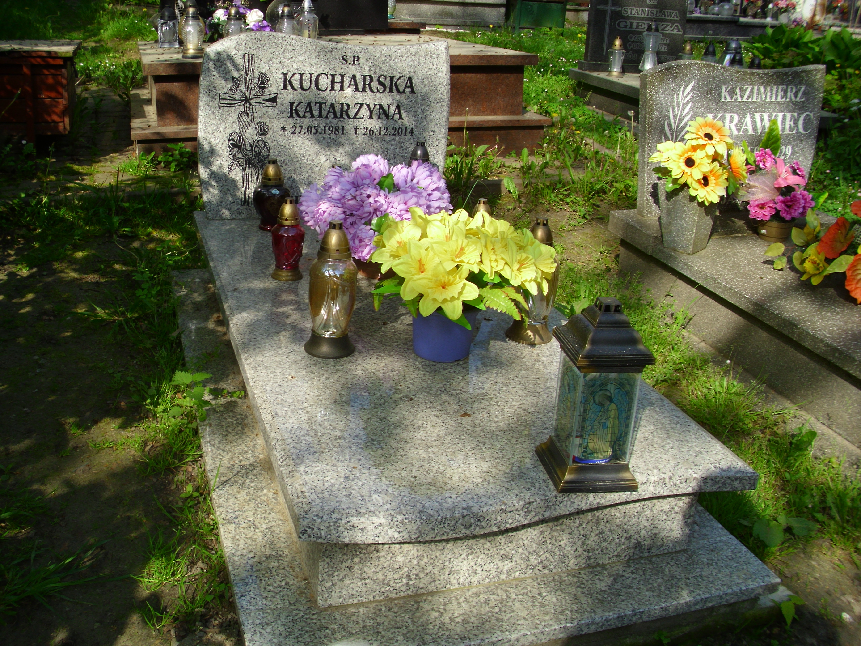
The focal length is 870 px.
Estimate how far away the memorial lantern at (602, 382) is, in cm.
139.3
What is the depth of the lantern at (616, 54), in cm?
525.0
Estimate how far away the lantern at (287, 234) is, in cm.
240.3
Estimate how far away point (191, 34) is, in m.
4.44
